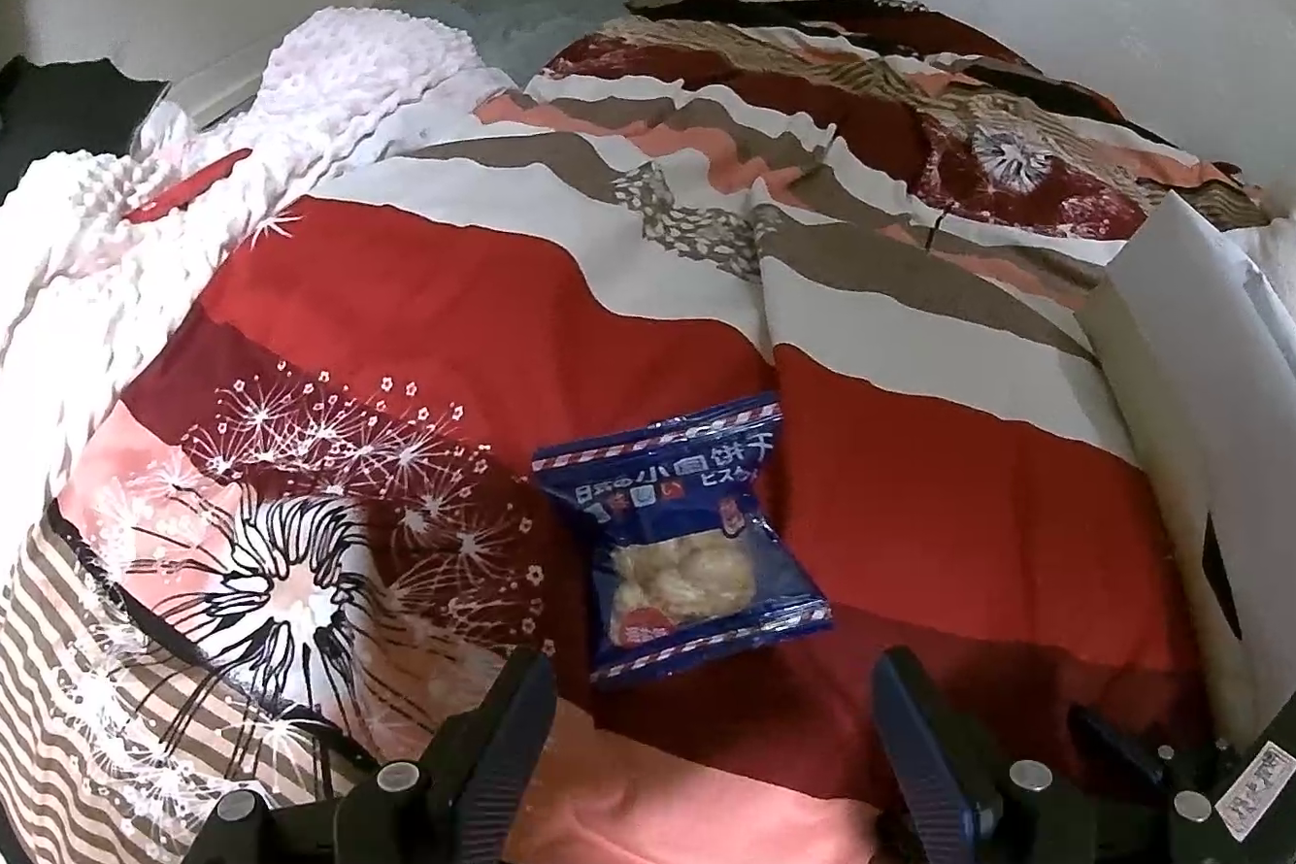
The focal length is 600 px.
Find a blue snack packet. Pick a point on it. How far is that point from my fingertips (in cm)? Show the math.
Where the fingertips would meet: at (715, 661), depth: about 13.1 cm
Blue snack packet: at (696, 581), depth: about 18.7 cm
Ahead = object depth - fingertip depth = 18.7 - 13.1 = 5.6 cm
Right of the fingertips: about -0.6 cm
Down from the fingertips: about -1.1 cm
Distance = sqrt(ahead^2 + right^2 + down^2) = sqrt(5.6^2 + (-0.6)^2 + (-1.1)^2) = 5.7 cm
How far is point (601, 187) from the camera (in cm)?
29.2
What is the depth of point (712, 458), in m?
0.177
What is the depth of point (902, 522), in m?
0.211
